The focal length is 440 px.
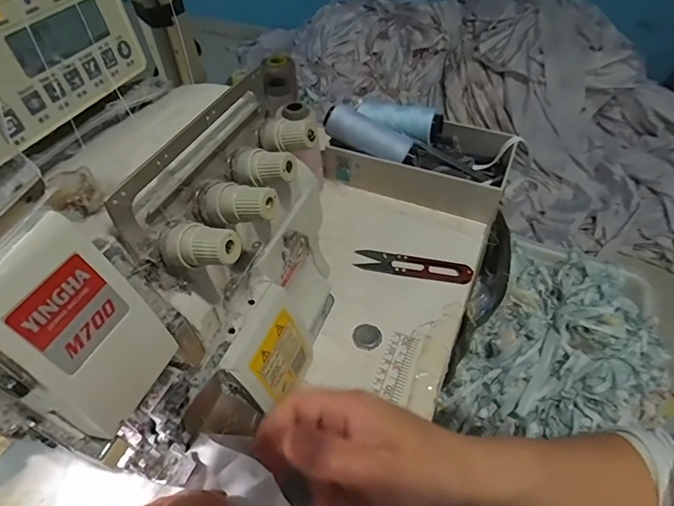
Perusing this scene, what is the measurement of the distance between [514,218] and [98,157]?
5.736 ft

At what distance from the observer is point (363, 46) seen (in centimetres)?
201.4

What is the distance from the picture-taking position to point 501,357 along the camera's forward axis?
0.786 metres

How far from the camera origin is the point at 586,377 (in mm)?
764

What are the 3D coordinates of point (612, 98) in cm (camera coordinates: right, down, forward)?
(134.5, -75.6, 214.6)

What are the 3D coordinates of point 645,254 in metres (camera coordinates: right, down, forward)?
(1.162, 0.007, 1.655)

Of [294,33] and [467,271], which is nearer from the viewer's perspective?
[467,271]

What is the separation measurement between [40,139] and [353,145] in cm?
33.0

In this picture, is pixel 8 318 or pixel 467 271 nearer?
pixel 8 318

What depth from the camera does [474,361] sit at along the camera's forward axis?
2.714 feet

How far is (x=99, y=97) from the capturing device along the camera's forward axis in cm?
26.5

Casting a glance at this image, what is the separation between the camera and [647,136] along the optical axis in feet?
6.808

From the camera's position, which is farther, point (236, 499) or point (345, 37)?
point (345, 37)

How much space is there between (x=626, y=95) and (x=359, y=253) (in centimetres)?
238.5

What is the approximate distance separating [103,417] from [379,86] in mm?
2025

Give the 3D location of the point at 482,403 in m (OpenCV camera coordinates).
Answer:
(0.259, 0.268, 0.782)

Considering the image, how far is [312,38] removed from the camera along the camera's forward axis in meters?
2.078

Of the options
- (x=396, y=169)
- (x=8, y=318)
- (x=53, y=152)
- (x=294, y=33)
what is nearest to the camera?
(x=8, y=318)

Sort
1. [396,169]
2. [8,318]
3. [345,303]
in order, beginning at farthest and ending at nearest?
1. [396,169]
2. [345,303]
3. [8,318]

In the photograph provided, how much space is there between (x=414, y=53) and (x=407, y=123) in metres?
1.568

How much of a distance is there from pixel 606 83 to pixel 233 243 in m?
2.472

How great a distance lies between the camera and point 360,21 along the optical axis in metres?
1.991

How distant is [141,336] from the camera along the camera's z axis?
0.620ft
